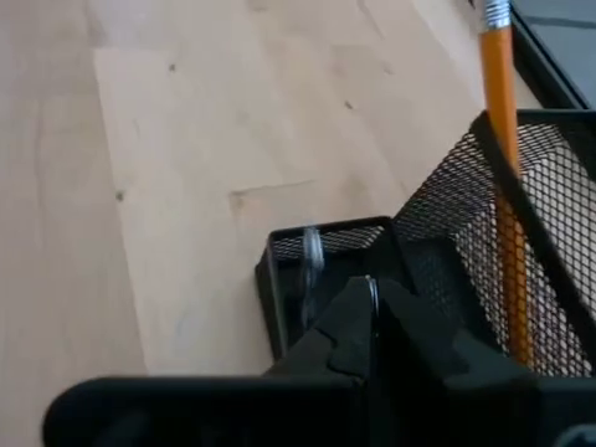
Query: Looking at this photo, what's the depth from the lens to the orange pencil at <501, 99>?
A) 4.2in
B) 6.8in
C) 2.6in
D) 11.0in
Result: A)
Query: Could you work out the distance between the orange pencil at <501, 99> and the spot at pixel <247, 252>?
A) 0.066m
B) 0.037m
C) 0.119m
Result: C)
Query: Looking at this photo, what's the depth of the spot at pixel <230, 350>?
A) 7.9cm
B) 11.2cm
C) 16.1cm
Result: C)
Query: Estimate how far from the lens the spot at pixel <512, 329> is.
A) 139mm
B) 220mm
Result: A)
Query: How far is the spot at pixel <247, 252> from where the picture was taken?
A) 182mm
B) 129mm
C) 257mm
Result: A)
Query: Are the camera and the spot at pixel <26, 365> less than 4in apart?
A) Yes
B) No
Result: B)
